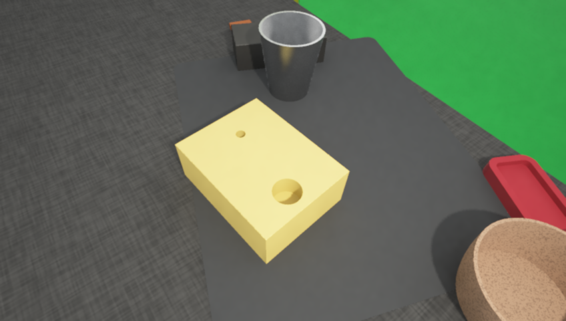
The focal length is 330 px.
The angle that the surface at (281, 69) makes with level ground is 82°.
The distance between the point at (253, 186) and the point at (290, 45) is 7 inches.
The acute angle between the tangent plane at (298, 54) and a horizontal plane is 82°.
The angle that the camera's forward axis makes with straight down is 39°.
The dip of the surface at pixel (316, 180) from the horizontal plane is 0°.
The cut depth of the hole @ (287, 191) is 1 inch.
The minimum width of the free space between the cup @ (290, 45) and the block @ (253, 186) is 2 inches.
